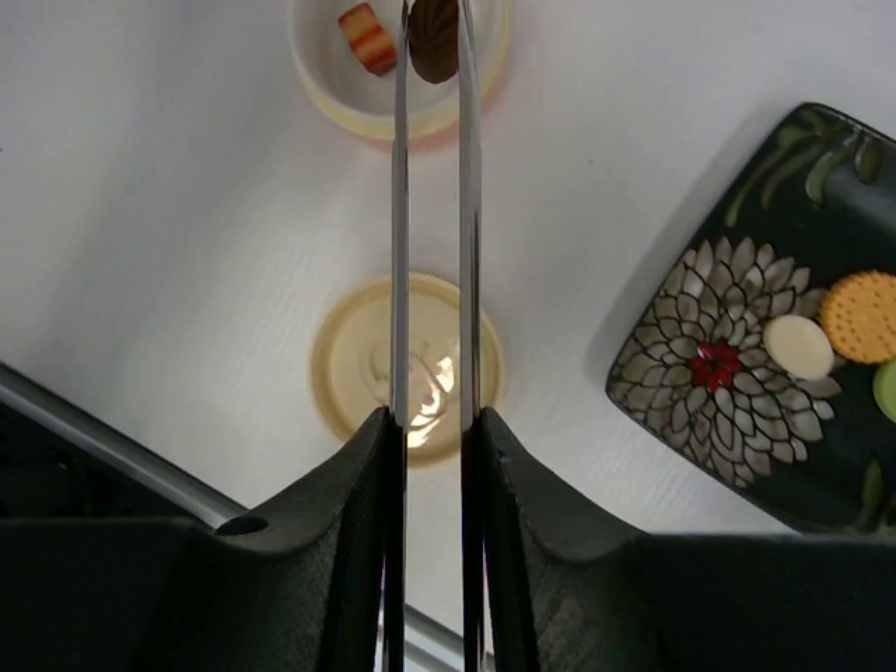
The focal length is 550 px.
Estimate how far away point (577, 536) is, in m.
0.068
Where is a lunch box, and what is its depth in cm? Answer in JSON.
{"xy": [342, 87], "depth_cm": 31.1}
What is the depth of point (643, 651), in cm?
3.1
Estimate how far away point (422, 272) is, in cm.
33.1
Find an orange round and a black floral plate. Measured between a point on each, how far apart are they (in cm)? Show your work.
Orange round: pixel (857, 315), depth ~ 28.7 cm
Black floral plate: pixel (730, 420), depth ~ 30.6 cm
Offset in the image plane ~ 8.3 cm
Depth offset = 30.6 - 28.7 = 1.9 cm
Distance = sqrt(offset in the image plane**2 + depth offset**2) = sqrt(8.3**2 + 1.9**2) = 8.5 cm
